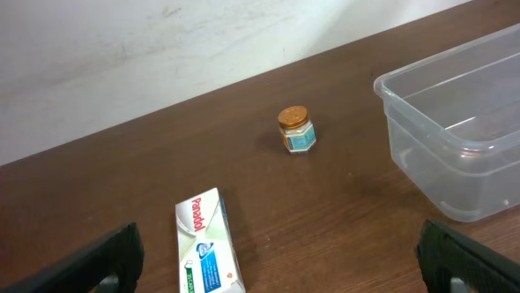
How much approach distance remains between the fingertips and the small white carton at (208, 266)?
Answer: About 4.0 in.
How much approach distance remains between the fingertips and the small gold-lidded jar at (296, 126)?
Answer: About 10.1 in.
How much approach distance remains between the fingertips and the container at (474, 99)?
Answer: About 9.5 in.
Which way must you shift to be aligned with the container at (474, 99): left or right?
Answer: Easy: right.
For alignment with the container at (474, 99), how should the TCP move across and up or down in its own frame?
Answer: To line the gripper up with the container at (474, 99) in its own frame, it should move 8.7 in to the right and 1.4 in down.
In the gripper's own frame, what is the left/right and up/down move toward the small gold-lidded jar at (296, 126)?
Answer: It's 0.7 in to the right and 3.0 in down in the gripper's frame.
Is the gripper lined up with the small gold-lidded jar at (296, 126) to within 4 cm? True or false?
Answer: false
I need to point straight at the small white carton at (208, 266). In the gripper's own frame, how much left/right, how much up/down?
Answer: The in-plane displacement from the gripper axis to the small white carton at (208, 266) amounts to 2.5 in to the left and 5.5 in down.
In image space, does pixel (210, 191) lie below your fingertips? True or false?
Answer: False.
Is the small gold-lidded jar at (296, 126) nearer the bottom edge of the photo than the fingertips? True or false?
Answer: False.
